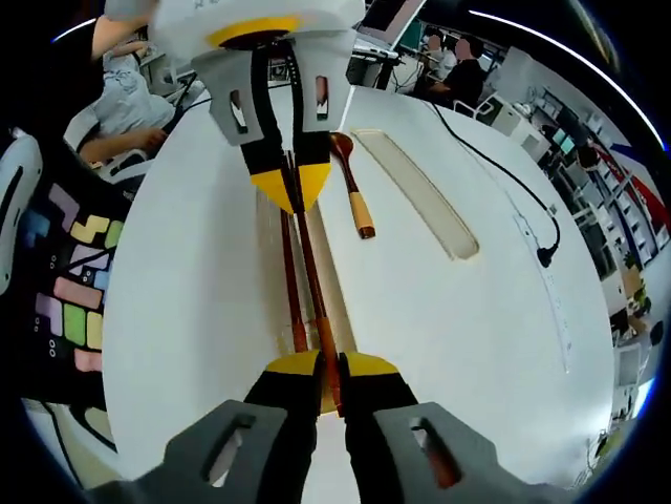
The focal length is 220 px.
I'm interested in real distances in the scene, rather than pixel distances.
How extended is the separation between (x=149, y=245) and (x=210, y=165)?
0.394ft

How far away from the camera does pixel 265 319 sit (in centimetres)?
15.3

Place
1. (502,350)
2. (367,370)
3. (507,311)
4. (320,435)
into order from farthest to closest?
(507,311)
(502,350)
(320,435)
(367,370)

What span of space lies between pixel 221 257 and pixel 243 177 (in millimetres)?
99

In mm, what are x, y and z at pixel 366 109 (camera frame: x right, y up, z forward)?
(65, 275, 366)

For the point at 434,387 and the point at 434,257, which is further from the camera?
the point at 434,257

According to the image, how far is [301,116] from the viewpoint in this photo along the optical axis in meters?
0.110

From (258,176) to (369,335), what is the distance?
0.456ft

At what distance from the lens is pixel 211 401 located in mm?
113

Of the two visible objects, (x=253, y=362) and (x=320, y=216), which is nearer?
(x=253, y=362)

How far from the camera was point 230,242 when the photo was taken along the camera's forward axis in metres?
0.180

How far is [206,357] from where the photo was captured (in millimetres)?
129

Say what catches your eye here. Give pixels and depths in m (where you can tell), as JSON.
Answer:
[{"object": "wooden spoon", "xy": [353, 195], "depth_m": 0.224}, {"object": "long pale cutlery case", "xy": [326, 275], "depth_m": 0.176}, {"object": "plug", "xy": [544, 255]}]

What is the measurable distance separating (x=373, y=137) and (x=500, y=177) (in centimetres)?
29.9

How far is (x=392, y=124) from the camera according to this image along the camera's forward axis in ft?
1.151

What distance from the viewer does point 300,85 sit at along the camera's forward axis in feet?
0.310

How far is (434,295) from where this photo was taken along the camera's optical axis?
0.613 feet

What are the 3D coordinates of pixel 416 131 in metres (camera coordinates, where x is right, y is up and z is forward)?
(0.160, 0.227, 0.357)
